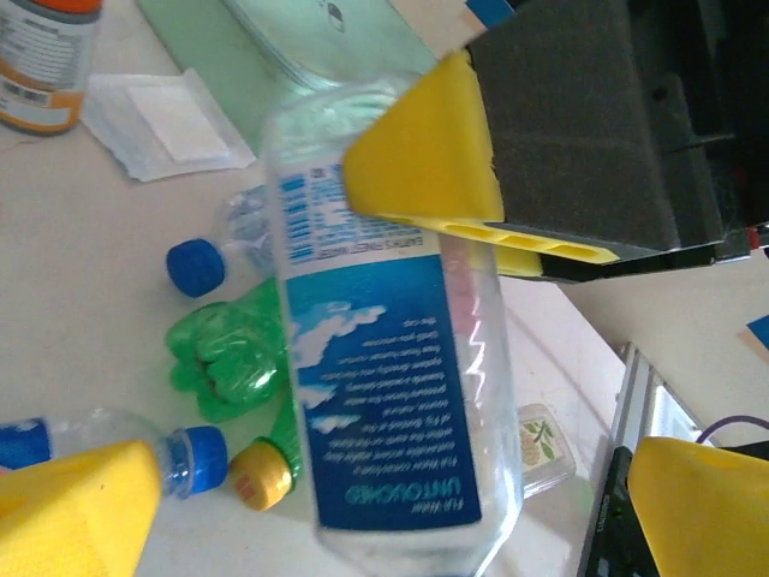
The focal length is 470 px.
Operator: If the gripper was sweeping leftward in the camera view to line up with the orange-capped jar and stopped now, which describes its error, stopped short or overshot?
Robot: stopped short
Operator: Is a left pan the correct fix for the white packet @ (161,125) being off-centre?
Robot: yes
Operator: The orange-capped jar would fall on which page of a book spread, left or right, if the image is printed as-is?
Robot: left
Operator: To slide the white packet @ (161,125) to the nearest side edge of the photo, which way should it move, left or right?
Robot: left
